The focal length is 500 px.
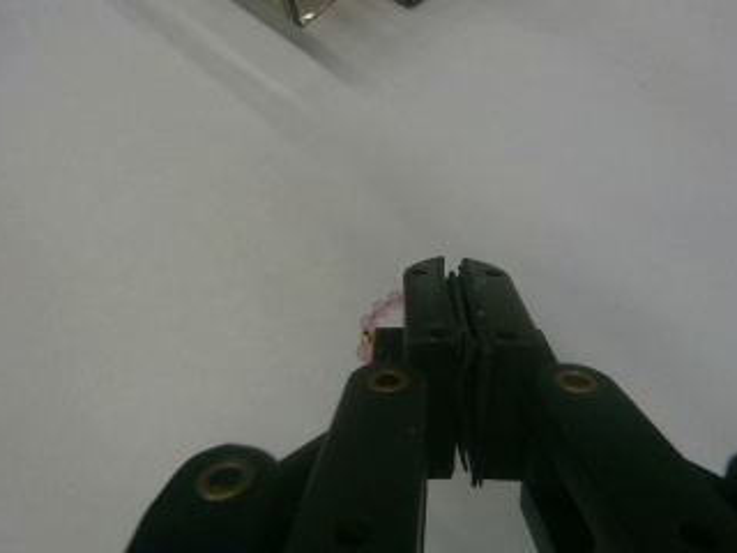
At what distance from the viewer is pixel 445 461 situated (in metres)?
0.08

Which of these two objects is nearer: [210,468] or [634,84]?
[210,468]

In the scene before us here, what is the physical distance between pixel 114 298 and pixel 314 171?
0.308 ft

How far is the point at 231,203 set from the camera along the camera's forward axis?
213 mm

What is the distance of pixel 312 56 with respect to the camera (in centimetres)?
24.3

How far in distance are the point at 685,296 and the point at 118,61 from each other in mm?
274

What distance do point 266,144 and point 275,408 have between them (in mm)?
115

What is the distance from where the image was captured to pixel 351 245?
7.97 inches

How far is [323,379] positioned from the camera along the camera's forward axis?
7.18 inches

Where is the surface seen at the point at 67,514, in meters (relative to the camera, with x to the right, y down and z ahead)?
(-0.098, 0.079, 0.171)

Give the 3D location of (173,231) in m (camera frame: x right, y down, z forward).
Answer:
(-0.079, -0.018, 0.210)

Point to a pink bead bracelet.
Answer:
[383,312]

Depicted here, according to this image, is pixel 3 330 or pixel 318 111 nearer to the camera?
pixel 3 330

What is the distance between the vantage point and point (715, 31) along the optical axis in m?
0.24

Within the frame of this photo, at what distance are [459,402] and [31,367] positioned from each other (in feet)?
0.58

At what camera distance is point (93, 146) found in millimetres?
229

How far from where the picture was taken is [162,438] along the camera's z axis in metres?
0.18

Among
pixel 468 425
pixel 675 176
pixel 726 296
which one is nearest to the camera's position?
pixel 468 425
